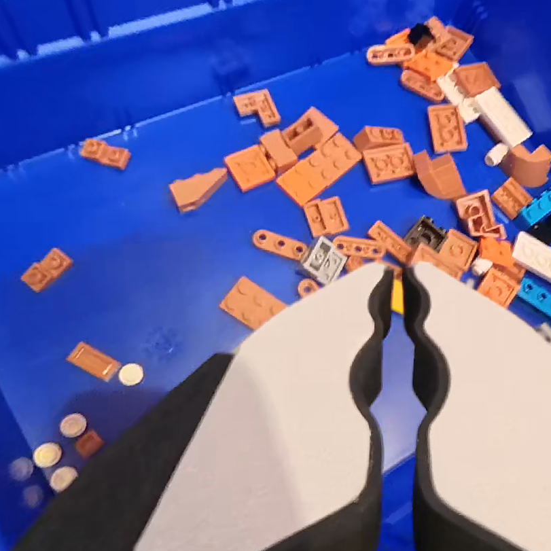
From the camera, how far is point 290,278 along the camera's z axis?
23.9cm

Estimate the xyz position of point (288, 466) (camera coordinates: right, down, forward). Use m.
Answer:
(0.002, 0.026, 0.076)

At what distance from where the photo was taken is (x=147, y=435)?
0.085 meters

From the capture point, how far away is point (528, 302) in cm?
23.4

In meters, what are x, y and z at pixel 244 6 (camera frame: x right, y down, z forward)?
(-0.008, -0.103, 0.224)

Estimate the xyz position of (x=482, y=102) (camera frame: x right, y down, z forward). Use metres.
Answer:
(0.106, -0.088, 0.264)

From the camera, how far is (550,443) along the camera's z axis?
72 millimetres

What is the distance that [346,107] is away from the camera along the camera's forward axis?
268 millimetres

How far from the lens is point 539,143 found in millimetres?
262

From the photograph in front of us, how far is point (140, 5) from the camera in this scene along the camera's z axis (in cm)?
20.8

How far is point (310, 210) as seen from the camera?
24.6 centimetres

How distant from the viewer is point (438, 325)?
0.100 m
